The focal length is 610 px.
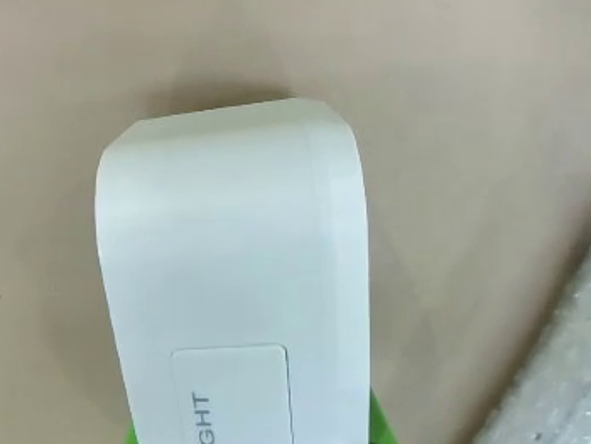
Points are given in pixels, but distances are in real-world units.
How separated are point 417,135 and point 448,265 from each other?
4.4 cm

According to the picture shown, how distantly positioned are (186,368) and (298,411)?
0.074 feet

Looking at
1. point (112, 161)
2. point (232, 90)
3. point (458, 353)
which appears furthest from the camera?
point (458, 353)

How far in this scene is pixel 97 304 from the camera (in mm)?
178

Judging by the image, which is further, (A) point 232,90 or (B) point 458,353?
(B) point 458,353

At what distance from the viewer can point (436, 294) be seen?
195mm

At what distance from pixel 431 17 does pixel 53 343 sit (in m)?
0.152

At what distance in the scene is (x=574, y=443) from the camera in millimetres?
163

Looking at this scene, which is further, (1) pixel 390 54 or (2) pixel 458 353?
(2) pixel 458 353

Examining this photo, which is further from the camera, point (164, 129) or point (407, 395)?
point (407, 395)

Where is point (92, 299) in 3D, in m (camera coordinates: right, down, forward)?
(-0.062, 0.023, 0.178)

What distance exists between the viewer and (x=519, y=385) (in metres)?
0.195

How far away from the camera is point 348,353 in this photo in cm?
10.8

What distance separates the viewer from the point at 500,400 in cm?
21.2

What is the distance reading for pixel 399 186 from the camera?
0.182 meters

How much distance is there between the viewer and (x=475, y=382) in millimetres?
208

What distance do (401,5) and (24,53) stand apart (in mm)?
107

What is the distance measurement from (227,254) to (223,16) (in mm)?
85

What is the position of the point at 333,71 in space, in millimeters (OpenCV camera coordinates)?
(11, -42, 169)

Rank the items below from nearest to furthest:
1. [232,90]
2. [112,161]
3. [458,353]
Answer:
[112,161] → [232,90] → [458,353]

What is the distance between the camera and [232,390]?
0.108 meters

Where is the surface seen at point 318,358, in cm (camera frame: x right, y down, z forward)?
(0.4, 2.4, 10.8)

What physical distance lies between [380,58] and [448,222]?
0.055m
